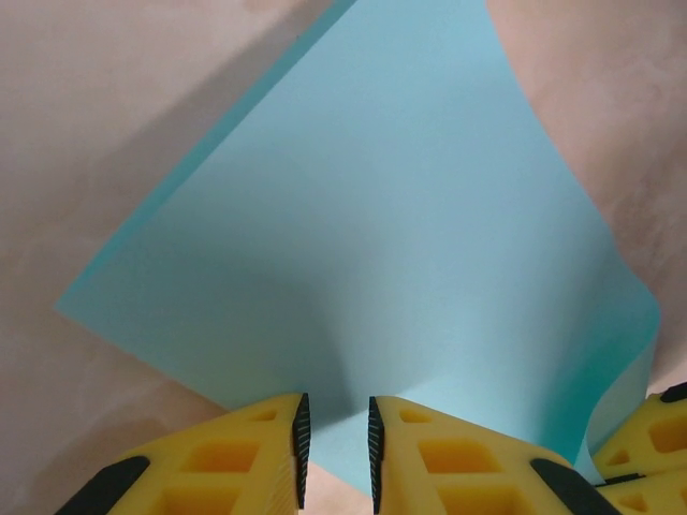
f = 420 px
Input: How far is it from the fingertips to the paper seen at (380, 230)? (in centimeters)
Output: 4.2cm
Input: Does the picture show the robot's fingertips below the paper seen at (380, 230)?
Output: yes
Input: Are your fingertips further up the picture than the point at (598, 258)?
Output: no
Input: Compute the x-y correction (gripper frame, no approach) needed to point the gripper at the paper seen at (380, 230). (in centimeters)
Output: 0.9cm right; 3.7cm up
